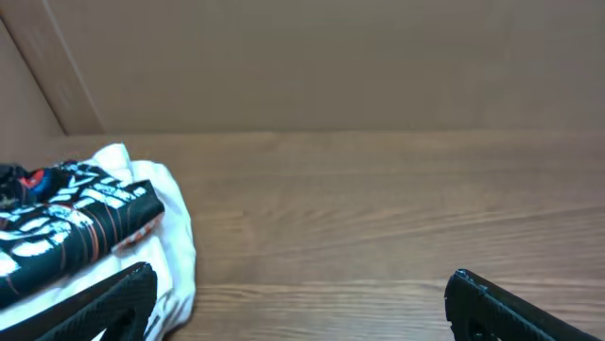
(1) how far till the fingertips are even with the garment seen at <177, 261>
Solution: Around 18.7 cm to go.
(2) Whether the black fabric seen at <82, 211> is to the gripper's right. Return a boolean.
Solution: False
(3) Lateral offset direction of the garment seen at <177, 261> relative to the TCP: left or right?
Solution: That's left.
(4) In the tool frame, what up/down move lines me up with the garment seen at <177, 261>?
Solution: The TCP, moving up or down in the gripper's own frame to center on the garment seen at <177, 261>, needs to go 16.5 cm down.
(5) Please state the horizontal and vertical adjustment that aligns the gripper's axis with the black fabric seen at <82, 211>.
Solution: Move the gripper 19.9 cm to the left and 8.2 cm down.
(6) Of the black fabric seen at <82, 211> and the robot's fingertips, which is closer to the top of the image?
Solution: The black fabric seen at <82, 211> is closer to the top edge than the robot's fingertips.
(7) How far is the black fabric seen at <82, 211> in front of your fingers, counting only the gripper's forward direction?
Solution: 16.0 cm from the fingertips.
